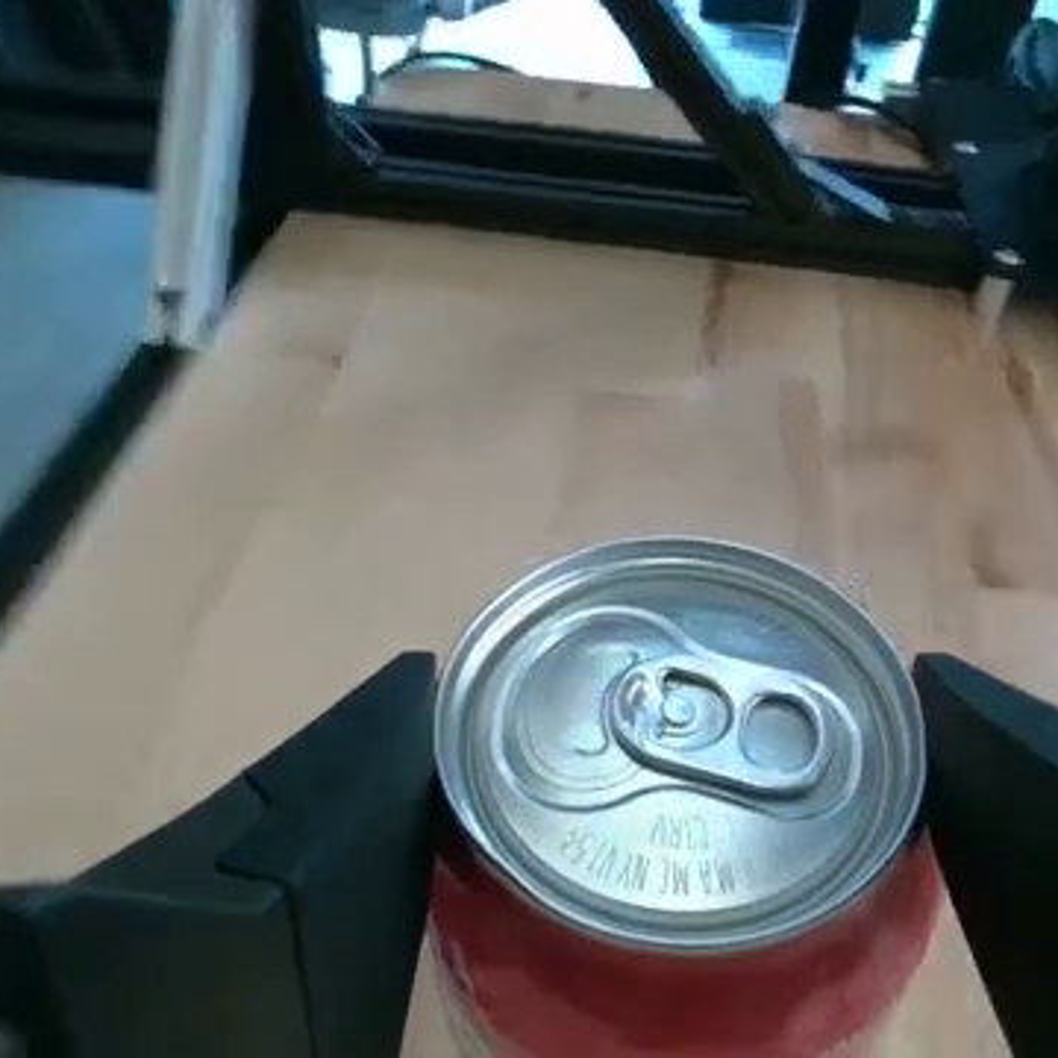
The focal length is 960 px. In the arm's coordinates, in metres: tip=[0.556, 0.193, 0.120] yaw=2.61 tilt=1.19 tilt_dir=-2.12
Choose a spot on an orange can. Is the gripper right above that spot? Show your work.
Orange can: at (677, 771)
Spot straight below the gripper: (698, 694)
Error right in the image ≈ -0.004 m
Error up in the image ≈ -0.014 m
Image right, in the arm's axes = (cos(yaw), sin(yaw)) = (cos(2.61), sin(2.61)) = (-0.862, 0.507)
Image up, in the arm's axes = (-sin(yaw), cos(yaw)) = (-0.507, -0.862)
Move = error right × image right + error up × image up = -0.004 × (-0.862, 0.507) + (-0.014) × (-0.507, -0.862) = (0.011, 0.010) m
Goal = tip + move = (0.556, 0.193) + (0.011, 0.010) = (0.567, 0.203) m
Length of the move = √(0.011² + 0.010²) = 0.015 m
Lined up (within 0.02 m)? 0.015 < 0.02, so yes
